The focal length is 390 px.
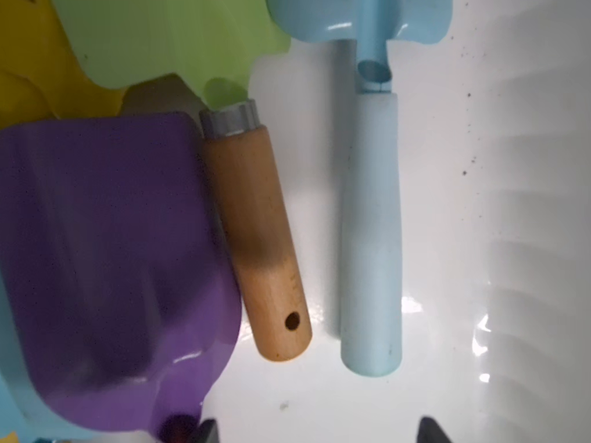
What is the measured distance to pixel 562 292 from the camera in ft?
0.49

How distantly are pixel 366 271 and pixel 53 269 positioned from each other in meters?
0.10

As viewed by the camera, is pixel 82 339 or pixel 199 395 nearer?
pixel 82 339

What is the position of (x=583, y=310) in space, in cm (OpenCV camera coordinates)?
(10.9, 3.1, 14.2)

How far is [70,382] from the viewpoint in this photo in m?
0.11

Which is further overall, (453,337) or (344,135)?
(453,337)

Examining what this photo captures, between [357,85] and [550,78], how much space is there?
7.3 centimetres

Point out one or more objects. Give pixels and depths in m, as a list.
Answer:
- light blue shovel (368, 172): 0.131 m
- purple shovel (103, 263): 0.110 m
- wooden handle (260, 236): 0.125 m

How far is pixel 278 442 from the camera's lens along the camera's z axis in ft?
0.57

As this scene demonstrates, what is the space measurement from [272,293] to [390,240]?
0.04 meters

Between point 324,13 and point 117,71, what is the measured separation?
64 mm

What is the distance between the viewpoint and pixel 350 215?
137mm

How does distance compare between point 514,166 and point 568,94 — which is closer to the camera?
point 568,94

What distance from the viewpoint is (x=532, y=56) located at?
14.2cm

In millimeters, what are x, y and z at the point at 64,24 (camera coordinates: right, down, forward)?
(-58, -47, 101)

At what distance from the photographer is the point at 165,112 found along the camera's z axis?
120mm

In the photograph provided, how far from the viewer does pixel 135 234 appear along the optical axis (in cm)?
11.3

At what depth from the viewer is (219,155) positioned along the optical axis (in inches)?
4.69
